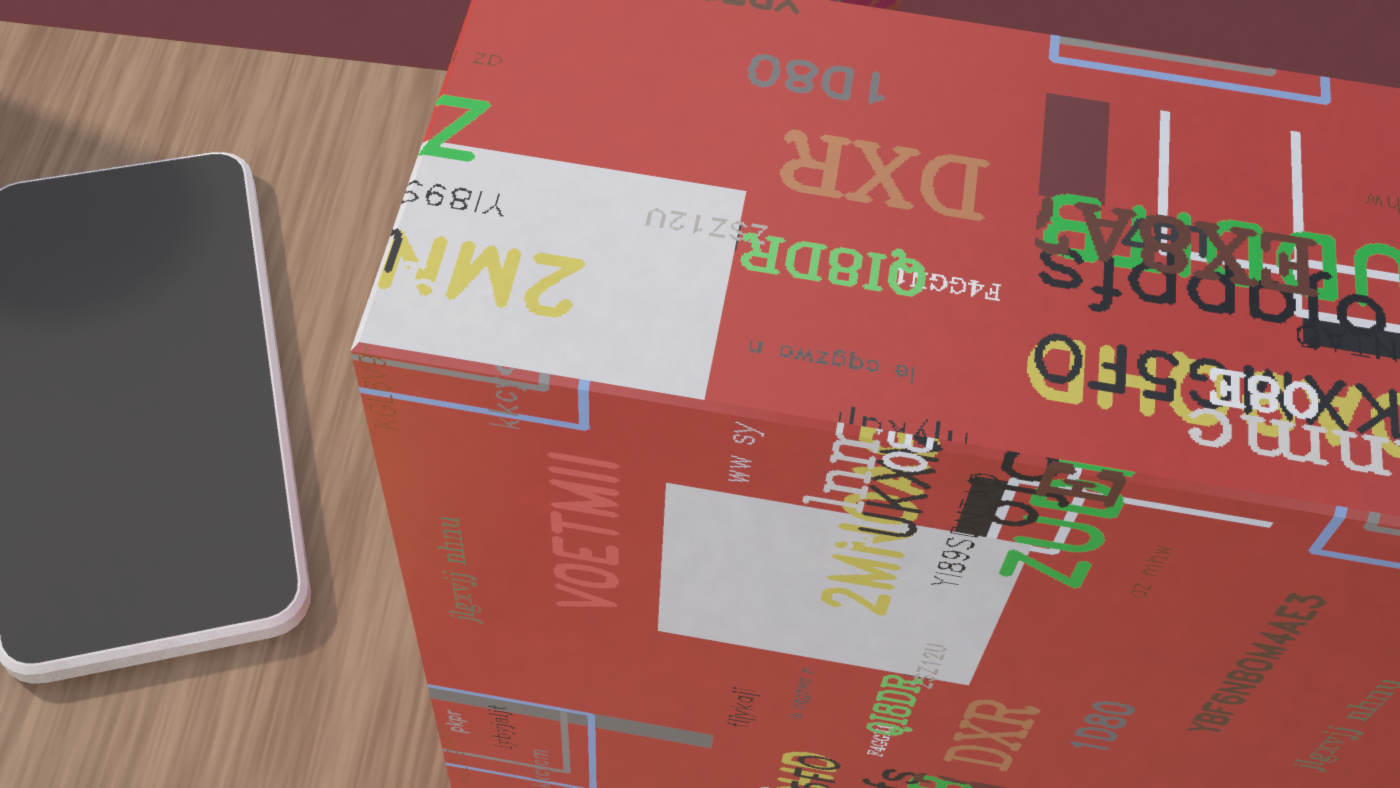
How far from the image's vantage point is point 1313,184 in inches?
7.78

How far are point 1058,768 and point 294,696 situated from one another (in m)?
0.203

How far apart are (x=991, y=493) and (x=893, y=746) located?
75mm

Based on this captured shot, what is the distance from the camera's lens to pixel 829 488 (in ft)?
0.613

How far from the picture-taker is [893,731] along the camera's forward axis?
9.46 inches

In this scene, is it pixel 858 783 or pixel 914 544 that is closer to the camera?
pixel 914 544

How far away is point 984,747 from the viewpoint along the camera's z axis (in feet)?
0.786

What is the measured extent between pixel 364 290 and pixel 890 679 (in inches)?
10.09

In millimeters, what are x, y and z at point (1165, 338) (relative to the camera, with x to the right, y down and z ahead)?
(51, -6, 185)

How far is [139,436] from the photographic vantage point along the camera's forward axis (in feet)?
1.341

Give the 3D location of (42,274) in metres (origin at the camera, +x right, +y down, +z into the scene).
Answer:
(-0.170, -0.031, 0.433)

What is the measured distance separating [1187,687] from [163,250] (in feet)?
1.025

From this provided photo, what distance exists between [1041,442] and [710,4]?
0.072 m

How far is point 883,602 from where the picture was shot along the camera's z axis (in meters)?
0.207

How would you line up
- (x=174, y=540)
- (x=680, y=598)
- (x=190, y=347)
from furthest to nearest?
1. (x=190, y=347)
2. (x=174, y=540)
3. (x=680, y=598)

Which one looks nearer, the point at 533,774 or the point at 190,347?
the point at 533,774

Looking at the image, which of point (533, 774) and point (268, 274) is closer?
point (533, 774)

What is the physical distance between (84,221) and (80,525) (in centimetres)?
9.2

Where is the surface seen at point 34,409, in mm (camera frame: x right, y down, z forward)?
(-163, 4, 412)

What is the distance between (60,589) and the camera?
0.386 m

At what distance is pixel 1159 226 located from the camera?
7.60 inches

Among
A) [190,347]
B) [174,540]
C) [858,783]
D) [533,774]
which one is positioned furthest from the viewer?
[190,347]

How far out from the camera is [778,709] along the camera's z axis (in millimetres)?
241
